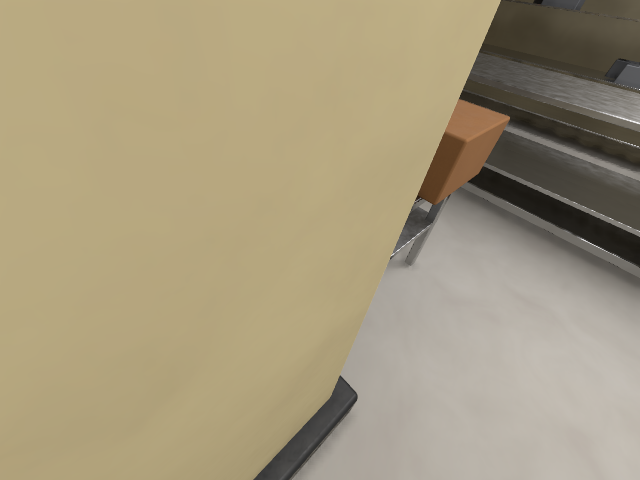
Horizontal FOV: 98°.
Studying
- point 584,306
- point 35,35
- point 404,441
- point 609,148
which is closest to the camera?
point 35,35

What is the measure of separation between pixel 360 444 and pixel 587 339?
53.64 inches

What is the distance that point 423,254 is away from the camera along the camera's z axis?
1795 millimetres

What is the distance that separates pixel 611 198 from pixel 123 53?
2.795 meters

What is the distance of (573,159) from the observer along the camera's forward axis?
2.352m

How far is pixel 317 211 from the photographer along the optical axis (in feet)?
0.721

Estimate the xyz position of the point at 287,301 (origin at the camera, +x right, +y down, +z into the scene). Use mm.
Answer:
(-32, 61, 276)

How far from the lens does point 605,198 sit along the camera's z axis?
75.51 inches

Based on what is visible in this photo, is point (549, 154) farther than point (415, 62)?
Yes

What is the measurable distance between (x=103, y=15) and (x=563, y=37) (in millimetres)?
5874

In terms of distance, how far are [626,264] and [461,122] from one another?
1.858 meters

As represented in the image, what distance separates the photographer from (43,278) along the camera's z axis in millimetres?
108

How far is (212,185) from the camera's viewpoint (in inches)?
5.42

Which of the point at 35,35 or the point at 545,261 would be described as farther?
the point at 545,261

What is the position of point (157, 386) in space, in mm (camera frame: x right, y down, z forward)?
(-119, 107, 202)

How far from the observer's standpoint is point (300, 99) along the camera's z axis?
146 mm

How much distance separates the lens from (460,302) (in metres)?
1.551

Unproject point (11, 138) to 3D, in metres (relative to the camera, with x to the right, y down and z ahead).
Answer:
(-0.090, -0.030, 0.081)

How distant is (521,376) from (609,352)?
57.8cm

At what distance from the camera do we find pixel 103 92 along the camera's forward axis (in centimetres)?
8.9

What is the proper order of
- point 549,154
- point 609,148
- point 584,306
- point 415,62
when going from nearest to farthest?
1. point 415,62
2. point 584,306
3. point 549,154
4. point 609,148

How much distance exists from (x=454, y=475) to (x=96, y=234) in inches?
53.21
